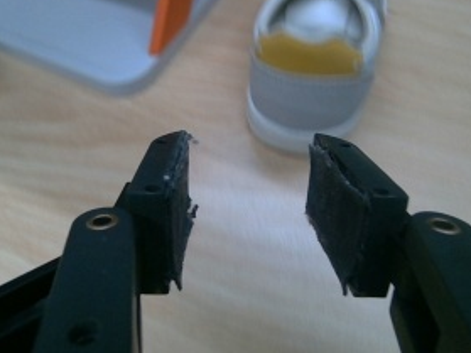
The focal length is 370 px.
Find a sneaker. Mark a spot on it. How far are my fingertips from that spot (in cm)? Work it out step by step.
Where the fingertips would meet: pixel (247, 171), depth ≈ 11.2 cm
Sneaker: pixel (323, 12), depth ≈ 16.7 cm
Ahead = object depth − fingertip depth = 16.7 − 11.2 = 5.5 cm
Right of the fingertips ≈ 3.9 cm
Down from the fingertips ≈ -6.9 cm
Total distance = √(ahead² + right² + down²) = √(5.5² + 3.9² + (-6.9)²) = 9.6 cm
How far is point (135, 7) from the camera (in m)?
0.253
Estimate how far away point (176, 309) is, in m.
0.159
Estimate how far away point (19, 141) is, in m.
0.209
